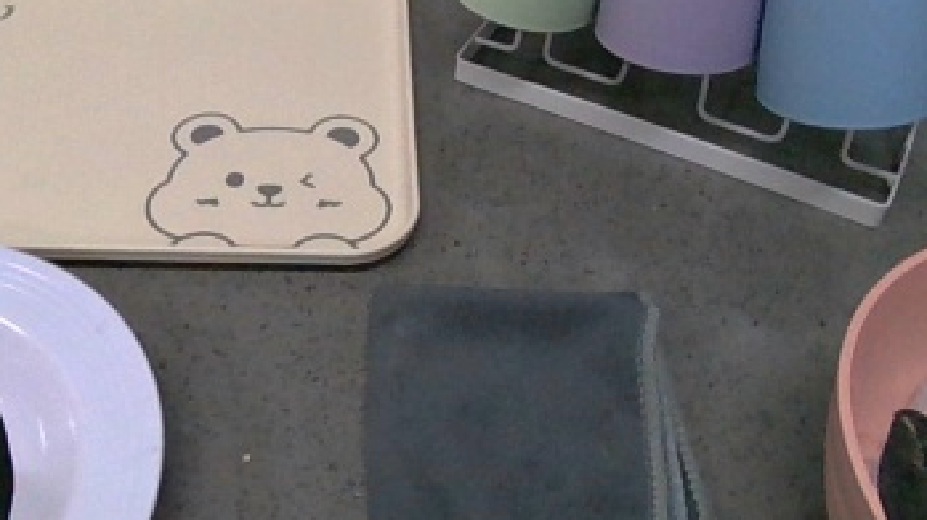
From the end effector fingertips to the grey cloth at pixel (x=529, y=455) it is 12.2 in.
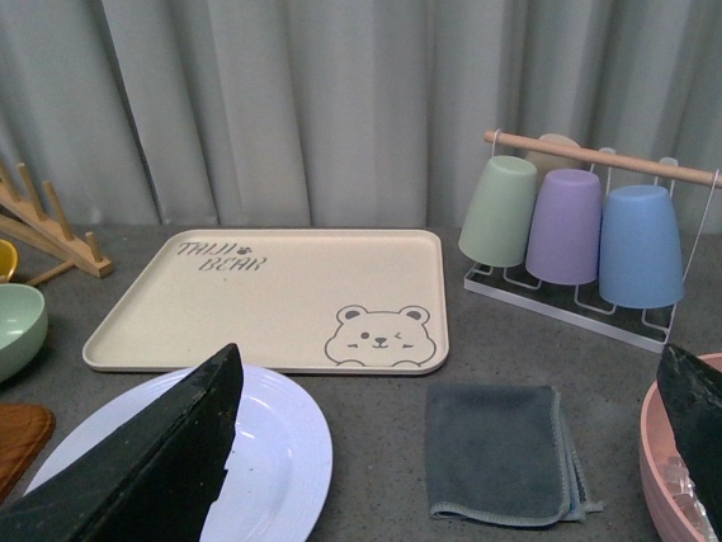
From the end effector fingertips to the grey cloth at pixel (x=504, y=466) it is 13.6 in.
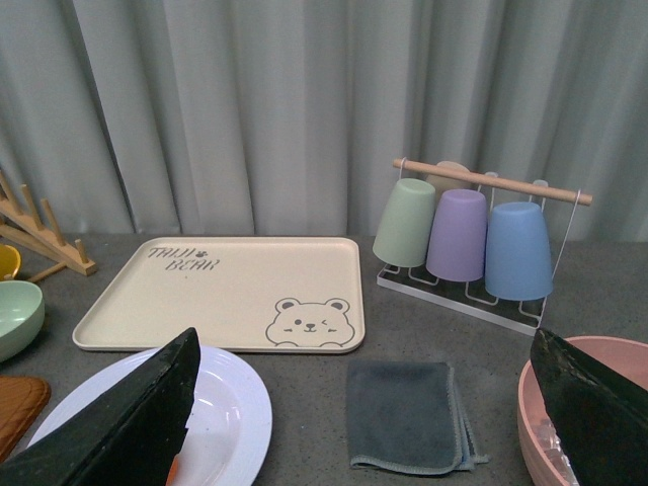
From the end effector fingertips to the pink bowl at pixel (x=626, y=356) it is 15.7 in.
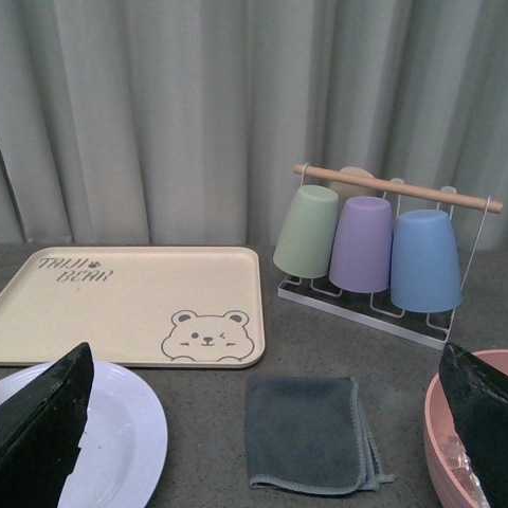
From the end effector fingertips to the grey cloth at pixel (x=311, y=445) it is 13.6 in.
